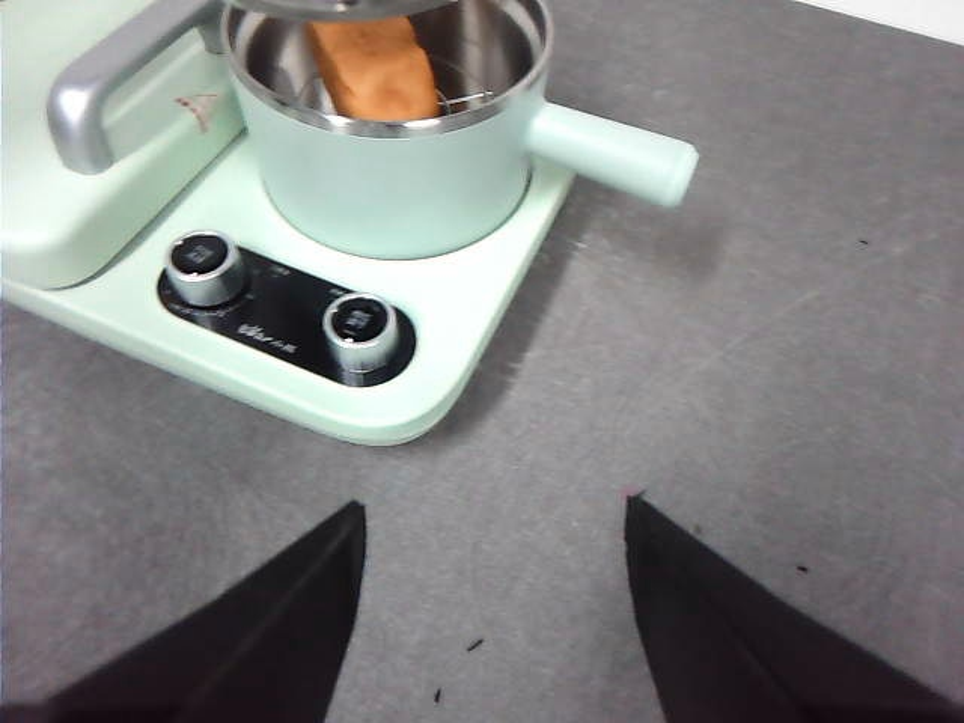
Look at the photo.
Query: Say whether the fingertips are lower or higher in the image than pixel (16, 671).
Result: higher
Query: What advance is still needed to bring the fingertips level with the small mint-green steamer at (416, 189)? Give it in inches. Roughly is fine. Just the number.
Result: 9
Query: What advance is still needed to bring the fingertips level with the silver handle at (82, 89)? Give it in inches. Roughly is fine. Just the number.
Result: 9
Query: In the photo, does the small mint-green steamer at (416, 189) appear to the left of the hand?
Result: yep
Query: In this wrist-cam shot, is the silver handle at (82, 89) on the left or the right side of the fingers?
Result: left
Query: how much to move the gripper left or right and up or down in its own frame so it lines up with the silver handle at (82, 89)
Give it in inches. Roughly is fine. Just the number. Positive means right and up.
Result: (-7, 3)
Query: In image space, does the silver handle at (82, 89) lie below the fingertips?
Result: nope
